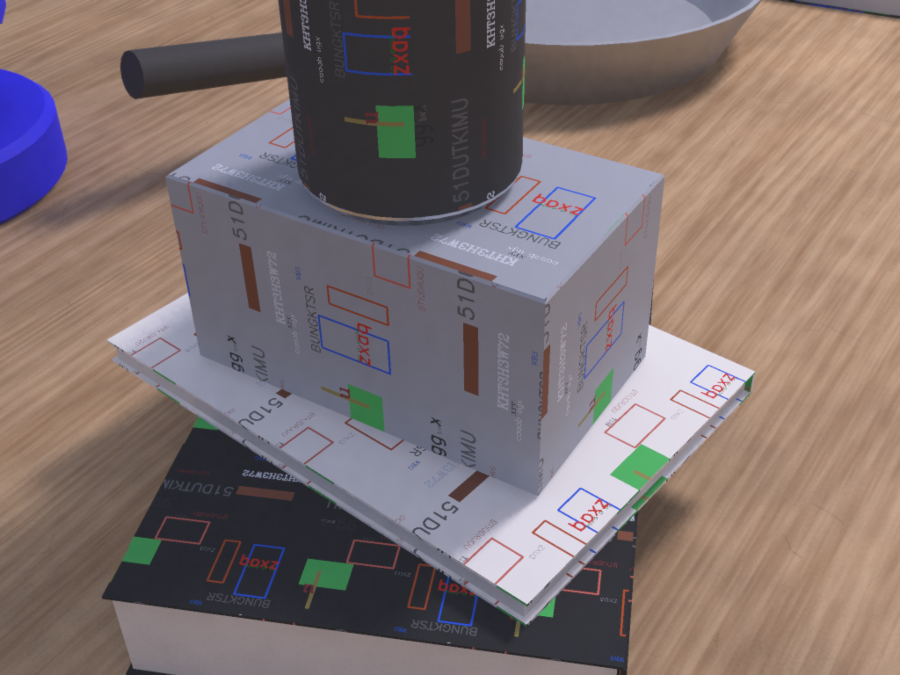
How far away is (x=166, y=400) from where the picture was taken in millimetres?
436

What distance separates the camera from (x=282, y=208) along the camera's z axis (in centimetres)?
32.4

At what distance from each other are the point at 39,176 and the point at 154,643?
29.7 centimetres

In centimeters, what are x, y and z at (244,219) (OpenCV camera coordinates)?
(-6.0, -3.4, 33.2)

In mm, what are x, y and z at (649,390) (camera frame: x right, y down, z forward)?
(64, 17, 365)

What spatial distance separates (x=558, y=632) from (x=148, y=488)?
0.548 feet

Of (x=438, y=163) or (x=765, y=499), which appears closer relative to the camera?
(x=438, y=163)

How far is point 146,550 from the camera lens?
32.8cm

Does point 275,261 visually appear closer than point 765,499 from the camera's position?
Yes

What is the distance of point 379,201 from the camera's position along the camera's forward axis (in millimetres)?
307

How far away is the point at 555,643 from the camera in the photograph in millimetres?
300

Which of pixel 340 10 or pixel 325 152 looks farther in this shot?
pixel 325 152

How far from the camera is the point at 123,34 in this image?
0.719m

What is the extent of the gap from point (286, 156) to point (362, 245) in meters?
0.055

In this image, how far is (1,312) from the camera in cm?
48.4

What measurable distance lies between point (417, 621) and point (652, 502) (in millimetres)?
115

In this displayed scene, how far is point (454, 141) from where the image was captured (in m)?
0.298

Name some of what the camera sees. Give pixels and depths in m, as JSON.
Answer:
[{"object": "box", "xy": [427, 305], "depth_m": 0.310}]
